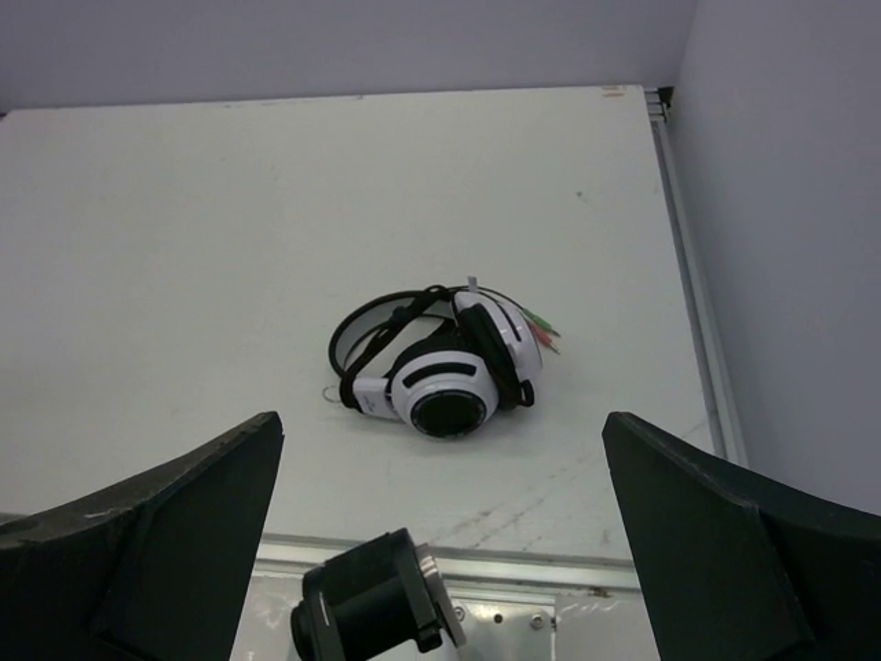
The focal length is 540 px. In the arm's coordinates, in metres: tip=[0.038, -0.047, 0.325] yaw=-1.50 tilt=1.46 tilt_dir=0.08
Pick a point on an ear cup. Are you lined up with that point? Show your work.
Ear cup: pixel (478, 329)
Going straight down, the gripper lands at: (488, 610)
Offset right in the picture ≈ 0.006 m
Offset up in the picture ≈ 0.208 m
Picture right, in the arm's axes = (cos(yaw), sin(yaw)) = (cos(-1.50), sin(-1.50)) = (0.071, -0.997)
Picture up, in the arm's axes = (-sin(yaw), cos(yaw)) = (0.997, 0.071)
Move = offset right × picture right + offset up × picture up = 0.006 × (0.071, -0.997) + 0.208 × (0.997, 0.071) = (0.208, 0.009) m
Goal = tip + move = (0.038, -0.047) + (0.208, 0.009) = (0.246, -0.038) m
Length of the move = √(0.208² + 0.009²) = 0.208 m
Lined up (within 0.02 m)? 0.208 ≥ 0.02, so no
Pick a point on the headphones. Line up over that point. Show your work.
Headphones: pixel (475, 365)
Going straight down, the gripper lands at: (488, 610)
Offset right in the picture ≈ 0.002 m
Offset up in the picture ≈ 0.174 m
Picture right, in the arm's axes = (cos(yaw), sin(yaw)) = (cos(-1.50), sin(-1.50)) = (0.071, -0.997)
Picture up, in the arm's axes = (-sin(yaw), cos(yaw)) = (0.997, 0.071)
Move = offset right × picture right + offset up × picture up = 0.002 × (0.071, -0.997) + 0.174 × (0.997, 0.071) = (0.174, 0.010) m
Goal = tip + move = (0.038, -0.047) + (0.174, 0.010) = (0.212, -0.037) m
Length of the move = √(0.174² + 0.010²) = 0.174 m
Lined up before the move (within 0.02 m)? 0.174 ≥ 0.02, so no
